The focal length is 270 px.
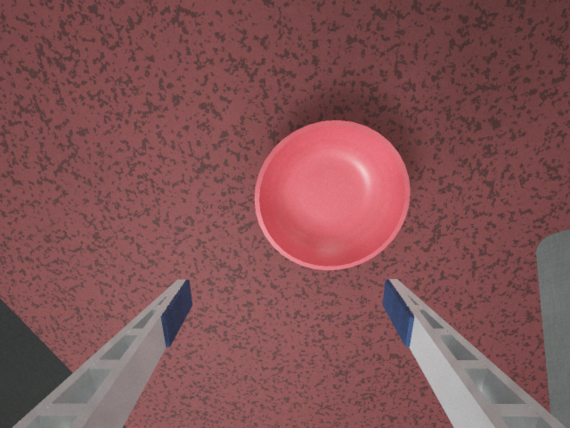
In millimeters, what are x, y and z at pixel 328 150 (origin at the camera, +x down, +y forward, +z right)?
(-42, 176, 29)

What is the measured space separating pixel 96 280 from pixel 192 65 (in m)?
0.186

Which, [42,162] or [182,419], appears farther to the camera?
[182,419]

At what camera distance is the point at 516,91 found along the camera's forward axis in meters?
0.167

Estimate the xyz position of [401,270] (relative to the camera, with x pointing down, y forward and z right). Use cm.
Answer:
(4.4, 20.8, 9.1)

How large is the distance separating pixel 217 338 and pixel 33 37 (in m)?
0.251

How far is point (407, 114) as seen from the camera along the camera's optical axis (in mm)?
173

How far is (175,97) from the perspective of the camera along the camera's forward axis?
0.175 metres

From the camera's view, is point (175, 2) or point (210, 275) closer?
point (175, 2)

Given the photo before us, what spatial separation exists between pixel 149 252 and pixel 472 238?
24.8 centimetres

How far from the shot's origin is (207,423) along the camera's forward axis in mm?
269

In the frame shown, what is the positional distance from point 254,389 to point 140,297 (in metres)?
0.136

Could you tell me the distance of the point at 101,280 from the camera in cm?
22.1

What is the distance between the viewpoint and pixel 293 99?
0.173 m

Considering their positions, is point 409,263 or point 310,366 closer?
point 409,263

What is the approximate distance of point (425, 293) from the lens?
21.4 cm

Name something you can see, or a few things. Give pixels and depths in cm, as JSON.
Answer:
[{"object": "bowl", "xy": [332, 195], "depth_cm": 18.8}]

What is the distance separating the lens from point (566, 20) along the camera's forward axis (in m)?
0.155
